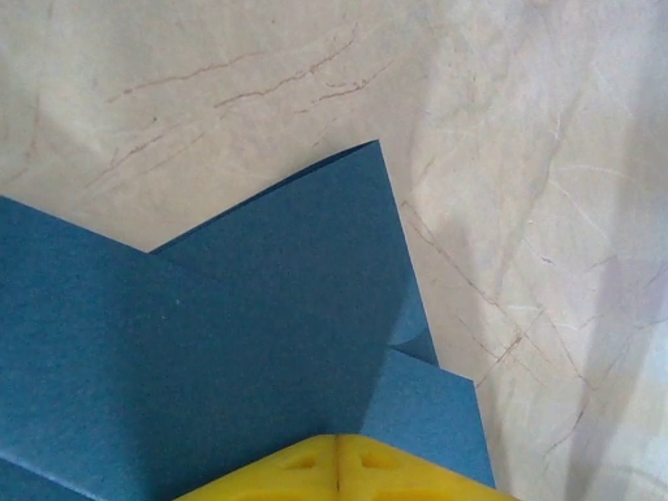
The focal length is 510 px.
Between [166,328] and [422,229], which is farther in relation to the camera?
[422,229]

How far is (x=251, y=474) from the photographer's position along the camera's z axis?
0.241 feet

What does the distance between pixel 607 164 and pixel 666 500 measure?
0.603 ft

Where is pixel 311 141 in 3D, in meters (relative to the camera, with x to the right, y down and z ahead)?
(-0.004, -0.018, 0.084)

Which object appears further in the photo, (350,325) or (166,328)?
(350,325)

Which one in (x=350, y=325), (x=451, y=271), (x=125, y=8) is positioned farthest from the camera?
(x=451, y=271)

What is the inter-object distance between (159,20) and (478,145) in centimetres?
7.2

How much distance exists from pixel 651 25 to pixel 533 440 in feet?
0.454

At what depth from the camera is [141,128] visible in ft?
0.217

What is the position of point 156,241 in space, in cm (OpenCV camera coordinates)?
(-2.4, -0.1, 6.9)

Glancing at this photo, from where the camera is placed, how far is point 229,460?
75 millimetres

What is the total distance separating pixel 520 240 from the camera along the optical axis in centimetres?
12.8

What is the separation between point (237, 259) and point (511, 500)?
0.050 metres

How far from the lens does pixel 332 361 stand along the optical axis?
8.7cm

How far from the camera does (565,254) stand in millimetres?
146

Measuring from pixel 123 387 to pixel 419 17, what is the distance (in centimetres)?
8.2

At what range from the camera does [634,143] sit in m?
0.169

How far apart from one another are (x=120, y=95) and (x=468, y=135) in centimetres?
7.2

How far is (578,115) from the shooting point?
0.466ft

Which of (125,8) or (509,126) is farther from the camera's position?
(509,126)

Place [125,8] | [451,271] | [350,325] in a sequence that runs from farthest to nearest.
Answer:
[451,271]
[350,325]
[125,8]

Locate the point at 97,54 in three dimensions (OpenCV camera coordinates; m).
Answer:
(-0.029, -0.024, 0.062)

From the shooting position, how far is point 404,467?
75mm
